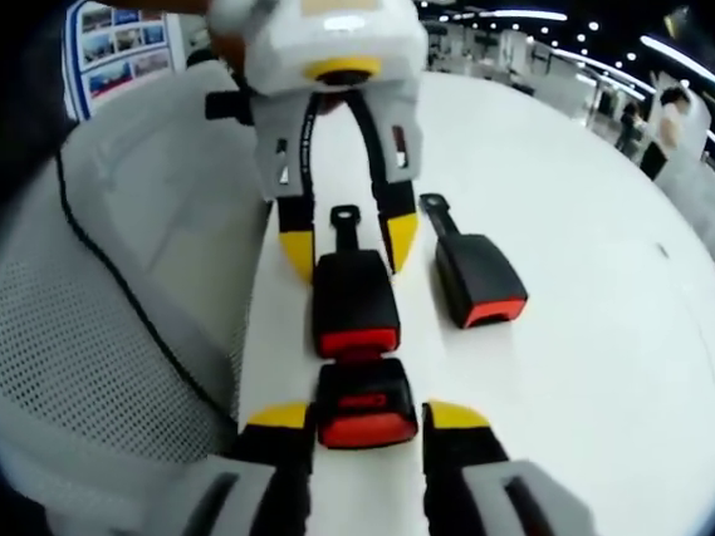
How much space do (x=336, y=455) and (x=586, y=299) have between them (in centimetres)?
24.2

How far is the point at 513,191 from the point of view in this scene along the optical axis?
0.285m

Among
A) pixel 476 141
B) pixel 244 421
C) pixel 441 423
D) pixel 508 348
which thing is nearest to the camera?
pixel 441 423

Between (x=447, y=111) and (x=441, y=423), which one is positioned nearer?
(x=441, y=423)

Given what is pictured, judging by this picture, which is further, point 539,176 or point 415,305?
point 539,176

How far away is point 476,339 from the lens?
0.533ft

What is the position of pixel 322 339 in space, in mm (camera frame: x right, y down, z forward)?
(-19, 39, 139)

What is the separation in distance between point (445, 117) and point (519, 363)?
0.524 meters

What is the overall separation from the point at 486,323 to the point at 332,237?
0.144 meters

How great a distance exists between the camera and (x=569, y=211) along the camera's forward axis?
266 millimetres

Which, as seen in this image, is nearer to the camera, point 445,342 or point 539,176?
point 445,342

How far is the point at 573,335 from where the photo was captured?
0.155m

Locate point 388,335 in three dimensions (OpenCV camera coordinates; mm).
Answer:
(17, 37, 140)

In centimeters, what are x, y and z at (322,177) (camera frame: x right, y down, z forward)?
(-4.2, -11.0, 30.7)

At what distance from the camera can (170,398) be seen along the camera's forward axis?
0.115m

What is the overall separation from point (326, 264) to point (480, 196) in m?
0.204

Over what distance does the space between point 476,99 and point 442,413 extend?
91.8 centimetres

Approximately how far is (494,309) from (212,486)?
6.60 inches

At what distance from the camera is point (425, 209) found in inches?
9.83

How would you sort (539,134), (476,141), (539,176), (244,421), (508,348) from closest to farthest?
(244,421) < (508,348) < (539,176) < (476,141) < (539,134)

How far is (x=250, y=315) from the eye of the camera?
18.3 cm

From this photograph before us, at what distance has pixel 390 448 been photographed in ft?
0.398

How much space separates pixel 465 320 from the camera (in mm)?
155
